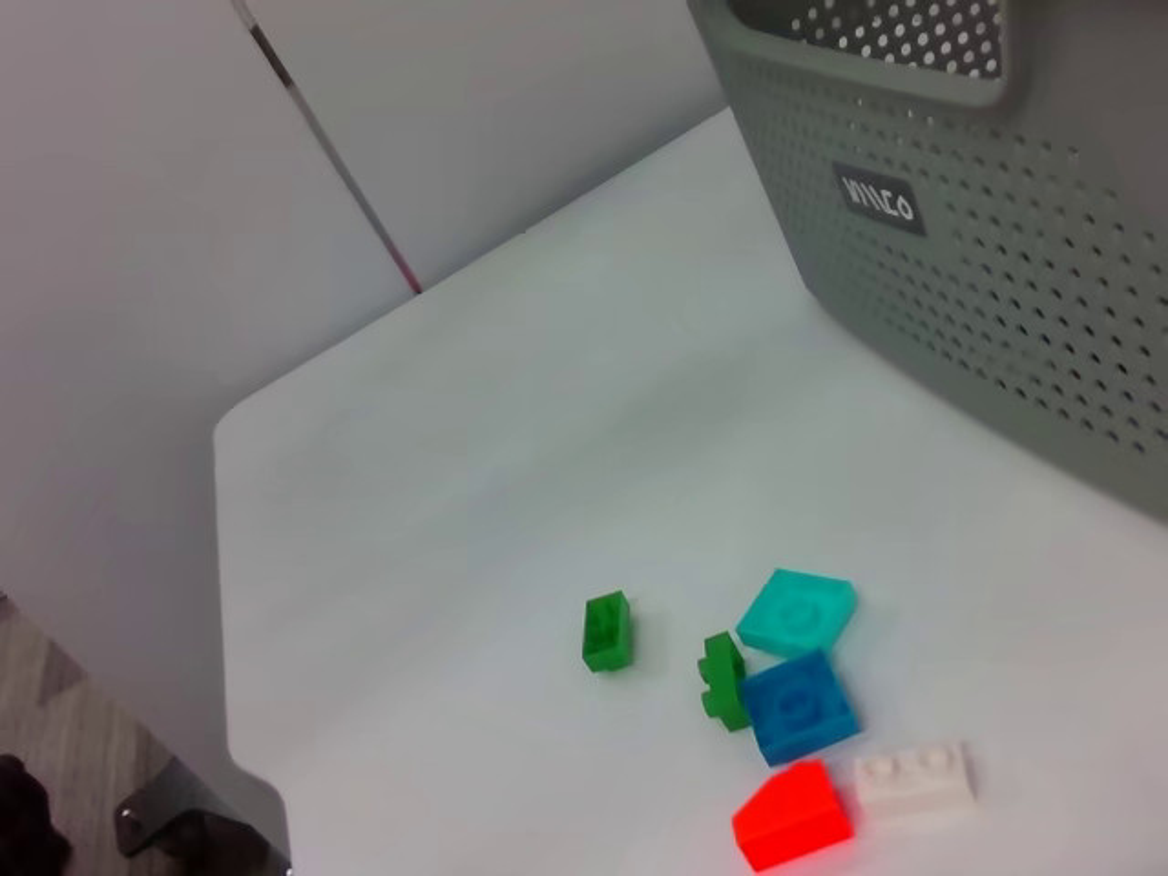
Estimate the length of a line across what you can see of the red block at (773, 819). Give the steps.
Real span ≈ 3.3 cm
Endpoints: (735, 834), (839, 795)
Apparent span = √((839 - 735)² + (834 - 795)²) = 111 px
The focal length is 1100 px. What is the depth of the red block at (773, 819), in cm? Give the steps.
Depth = focal length × real span / apparent span = 1100 × 3.3 / 111 = 32.7 cm
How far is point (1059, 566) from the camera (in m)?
0.371
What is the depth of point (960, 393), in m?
0.433
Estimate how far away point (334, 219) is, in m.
0.806
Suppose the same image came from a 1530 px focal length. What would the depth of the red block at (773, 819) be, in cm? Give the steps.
Depth = focal length × real span / apparent span = 1530 × 3.3 / 111 = 45.5 cm
